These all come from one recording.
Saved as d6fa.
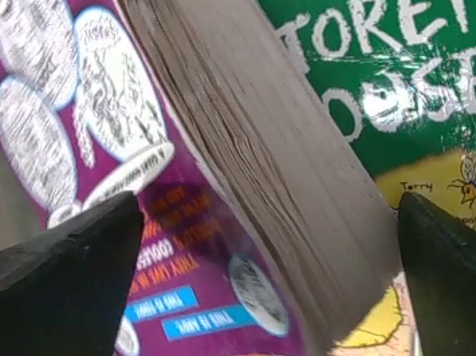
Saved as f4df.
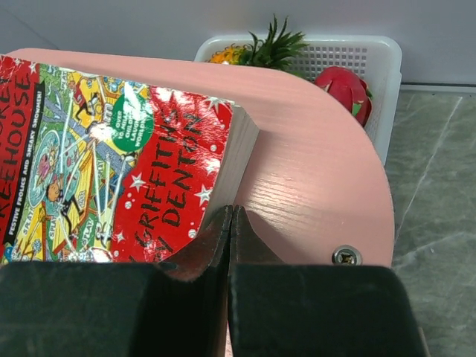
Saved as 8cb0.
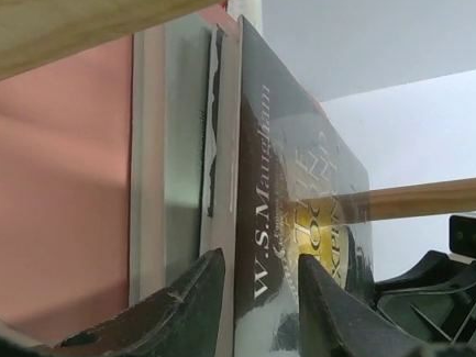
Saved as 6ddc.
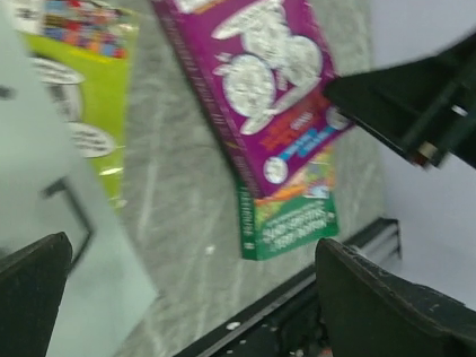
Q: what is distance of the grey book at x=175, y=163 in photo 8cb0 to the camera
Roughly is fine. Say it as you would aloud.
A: One hundred sixty-eight millimetres.
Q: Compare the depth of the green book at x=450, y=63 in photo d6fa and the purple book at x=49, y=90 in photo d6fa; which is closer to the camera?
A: The green book.
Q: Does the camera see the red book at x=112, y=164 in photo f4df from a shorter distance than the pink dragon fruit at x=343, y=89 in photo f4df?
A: Yes.
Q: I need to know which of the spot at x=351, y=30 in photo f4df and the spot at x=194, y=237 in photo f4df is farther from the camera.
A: The spot at x=351, y=30 in photo f4df.
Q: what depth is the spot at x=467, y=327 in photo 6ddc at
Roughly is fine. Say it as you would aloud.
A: Seventy-eight millimetres.
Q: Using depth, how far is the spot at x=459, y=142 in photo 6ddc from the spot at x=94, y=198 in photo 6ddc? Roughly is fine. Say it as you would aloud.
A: Two hundred fifty-four millimetres.
